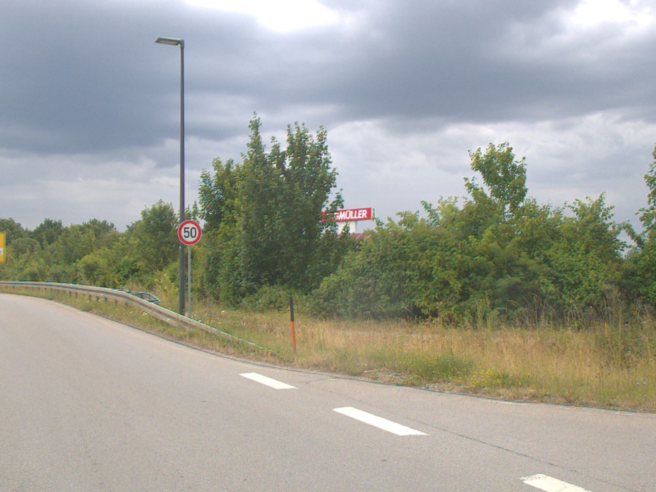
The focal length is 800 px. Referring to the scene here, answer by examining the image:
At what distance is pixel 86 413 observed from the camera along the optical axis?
8267 millimetres

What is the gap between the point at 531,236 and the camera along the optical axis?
20.6m

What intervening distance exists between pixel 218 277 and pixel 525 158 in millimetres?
12558

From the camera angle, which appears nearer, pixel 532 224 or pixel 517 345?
pixel 517 345

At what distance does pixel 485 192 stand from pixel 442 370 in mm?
11495

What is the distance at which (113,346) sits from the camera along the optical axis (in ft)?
50.1

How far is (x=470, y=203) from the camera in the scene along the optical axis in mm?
20839

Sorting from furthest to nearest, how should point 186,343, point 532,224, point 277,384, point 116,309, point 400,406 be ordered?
point 116,309 > point 532,224 > point 186,343 > point 277,384 > point 400,406

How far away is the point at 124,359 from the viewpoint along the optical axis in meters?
13.0

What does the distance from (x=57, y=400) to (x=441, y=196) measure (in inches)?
613

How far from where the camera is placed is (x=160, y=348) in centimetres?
1460

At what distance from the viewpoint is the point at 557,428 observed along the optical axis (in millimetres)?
7162

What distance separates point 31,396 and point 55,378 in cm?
158

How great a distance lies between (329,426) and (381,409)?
1.08 m

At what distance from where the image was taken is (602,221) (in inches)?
783

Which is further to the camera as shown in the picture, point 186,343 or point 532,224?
point 532,224

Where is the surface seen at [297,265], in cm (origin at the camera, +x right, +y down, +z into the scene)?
(-100, 61, 2585)

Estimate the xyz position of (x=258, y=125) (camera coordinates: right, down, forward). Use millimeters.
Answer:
(-2419, -4022, 27771)

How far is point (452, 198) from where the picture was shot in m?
22.6

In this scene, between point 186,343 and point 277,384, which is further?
point 186,343

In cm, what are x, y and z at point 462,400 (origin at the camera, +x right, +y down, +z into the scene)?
(145, 160, 870)

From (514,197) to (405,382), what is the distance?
11.8m

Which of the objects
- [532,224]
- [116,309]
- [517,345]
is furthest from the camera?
[116,309]
